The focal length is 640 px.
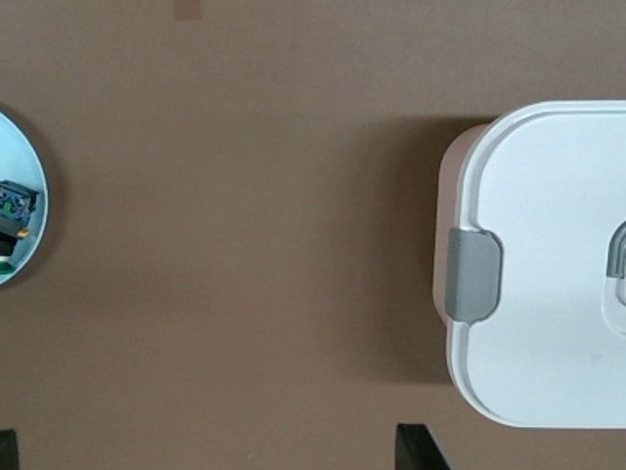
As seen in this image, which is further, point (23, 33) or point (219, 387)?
point (219, 387)

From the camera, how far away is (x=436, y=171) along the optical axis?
59.4 centimetres

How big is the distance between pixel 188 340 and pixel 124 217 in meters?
0.133

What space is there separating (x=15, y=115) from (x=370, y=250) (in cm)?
34.6

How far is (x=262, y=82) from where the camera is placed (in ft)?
1.830

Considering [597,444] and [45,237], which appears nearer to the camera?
[45,237]

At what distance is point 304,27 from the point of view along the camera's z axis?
1.806ft

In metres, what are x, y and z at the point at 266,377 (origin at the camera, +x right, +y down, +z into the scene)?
(-0.046, 0.137, 0.623)

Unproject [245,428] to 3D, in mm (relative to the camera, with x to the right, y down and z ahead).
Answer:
(-67, 189, 633)

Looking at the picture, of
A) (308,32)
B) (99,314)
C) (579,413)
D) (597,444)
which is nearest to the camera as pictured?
(579,413)

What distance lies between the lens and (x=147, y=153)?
56.1 cm

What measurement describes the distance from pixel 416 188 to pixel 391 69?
11.0 cm

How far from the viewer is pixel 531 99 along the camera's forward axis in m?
0.588

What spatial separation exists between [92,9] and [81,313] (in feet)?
0.914

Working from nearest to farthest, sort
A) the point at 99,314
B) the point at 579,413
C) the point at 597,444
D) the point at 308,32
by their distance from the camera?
the point at 579,413
the point at 308,32
the point at 99,314
the point at 597,444

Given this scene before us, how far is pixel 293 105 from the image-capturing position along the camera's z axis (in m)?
0.566

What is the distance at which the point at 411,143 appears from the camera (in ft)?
1.920

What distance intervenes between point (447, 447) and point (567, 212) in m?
0.307

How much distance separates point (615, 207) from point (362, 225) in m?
0.213

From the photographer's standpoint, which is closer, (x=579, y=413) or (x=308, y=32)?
(x=579, y=413)

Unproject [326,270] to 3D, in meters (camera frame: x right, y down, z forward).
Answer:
(0.011, 0.032, 0.605)

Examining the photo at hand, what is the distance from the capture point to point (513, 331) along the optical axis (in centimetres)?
47.4

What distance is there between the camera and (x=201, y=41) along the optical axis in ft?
1.782
